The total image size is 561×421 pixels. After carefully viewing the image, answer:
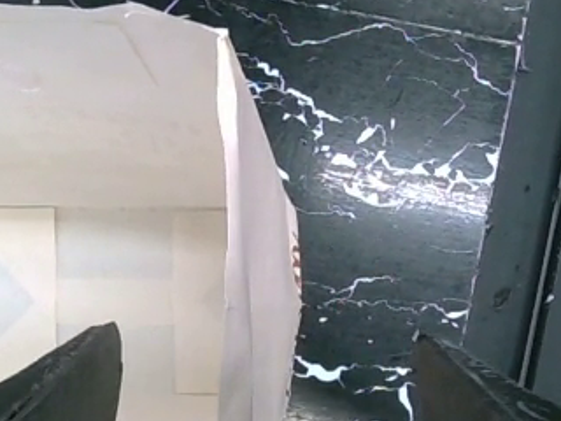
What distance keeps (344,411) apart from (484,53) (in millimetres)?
224

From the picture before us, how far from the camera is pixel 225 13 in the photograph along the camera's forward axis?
1.363 ft

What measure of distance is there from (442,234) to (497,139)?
0.063 metres

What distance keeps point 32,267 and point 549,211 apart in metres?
0.307

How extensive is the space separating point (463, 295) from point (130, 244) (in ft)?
0.649

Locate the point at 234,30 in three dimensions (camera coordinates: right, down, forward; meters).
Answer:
(-0.028, -0.106, 0.414)

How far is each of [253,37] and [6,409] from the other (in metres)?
0.346

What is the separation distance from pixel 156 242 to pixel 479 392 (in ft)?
1.044

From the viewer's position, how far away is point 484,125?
1.318ft

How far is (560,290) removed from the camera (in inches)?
15.36

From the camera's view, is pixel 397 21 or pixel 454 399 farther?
pixel 397 21

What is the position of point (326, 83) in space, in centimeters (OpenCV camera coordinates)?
(2.7, -7.4, 40.9)

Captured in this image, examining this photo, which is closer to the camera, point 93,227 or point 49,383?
point 49,383

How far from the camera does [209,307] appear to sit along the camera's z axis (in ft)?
1.315

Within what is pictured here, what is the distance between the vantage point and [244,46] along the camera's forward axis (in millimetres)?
413

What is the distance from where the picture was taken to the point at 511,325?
393 mm

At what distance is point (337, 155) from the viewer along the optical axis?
40.5cm

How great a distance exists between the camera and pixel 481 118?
40.2 centimetres

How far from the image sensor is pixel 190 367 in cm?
39.8

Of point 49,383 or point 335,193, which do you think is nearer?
point 49,383

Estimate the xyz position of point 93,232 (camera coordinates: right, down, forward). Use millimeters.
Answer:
(-111, 14, 408)
